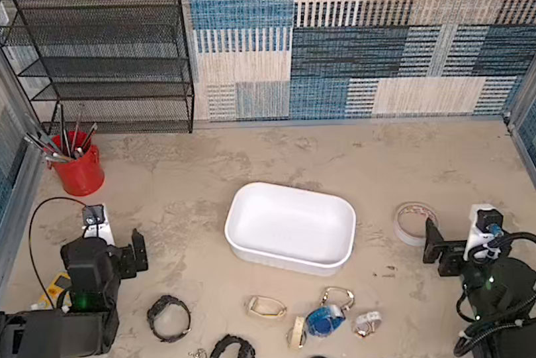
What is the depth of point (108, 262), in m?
0.762
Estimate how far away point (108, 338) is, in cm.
71.0
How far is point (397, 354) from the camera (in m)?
0.882
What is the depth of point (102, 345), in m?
0.696
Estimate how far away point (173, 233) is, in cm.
103.8
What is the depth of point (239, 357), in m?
0.828
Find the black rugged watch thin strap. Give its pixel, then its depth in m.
(169, 318), 0.923 m
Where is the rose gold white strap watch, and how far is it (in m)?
(363, 325), 0.900 m
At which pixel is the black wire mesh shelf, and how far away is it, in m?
(106, 53), 1.116 m
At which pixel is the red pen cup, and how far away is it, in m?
(82, 174), 1.102 m
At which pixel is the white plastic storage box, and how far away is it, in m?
(288, 229), 1.030 m
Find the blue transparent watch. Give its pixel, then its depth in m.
(321, 321), 0.861 m
